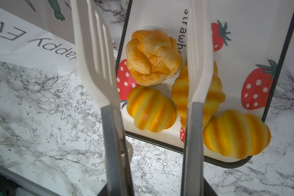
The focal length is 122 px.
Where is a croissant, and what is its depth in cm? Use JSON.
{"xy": [151, 110], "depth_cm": 18.4}
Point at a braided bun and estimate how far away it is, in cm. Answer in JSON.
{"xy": [153, 56], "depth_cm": 18.7}
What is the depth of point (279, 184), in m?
0.211
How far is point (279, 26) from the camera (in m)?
0.196
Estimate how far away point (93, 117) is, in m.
0.251
